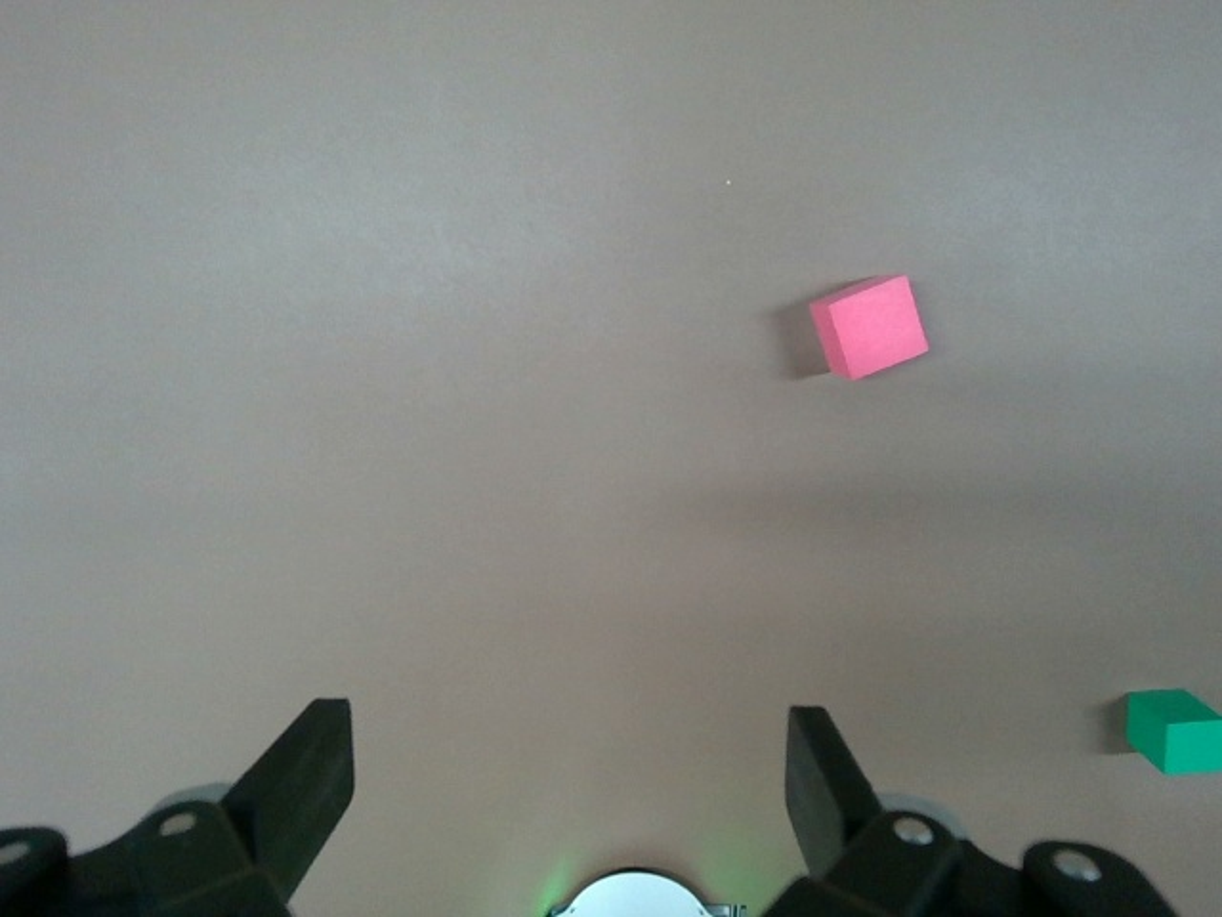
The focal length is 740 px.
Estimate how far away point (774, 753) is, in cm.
68.6
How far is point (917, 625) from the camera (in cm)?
65.3
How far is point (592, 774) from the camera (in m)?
0.70
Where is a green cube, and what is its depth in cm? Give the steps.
Location: (1173, 726)
Edges: (1174, 690), (1174, 774)
Span in the image = 774 - 690 = 84 px
Actual span ≈ 7.2 cm
Distance = focal length * actual span / span in the image = 740 * 7.2 / 84 = 63.4 cm
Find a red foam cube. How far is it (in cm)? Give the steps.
Location: (867, 323)
Edges: (821, 343), (917, 311)
Span in the image = sqrt((917 - 821)^2 + (343 - 311)^2) = 101 px
Actual span ≈ 7.1 cm
Distance = focal length * actual span / span in the image = 740 * 7.1 / 101 = 52.0 cm
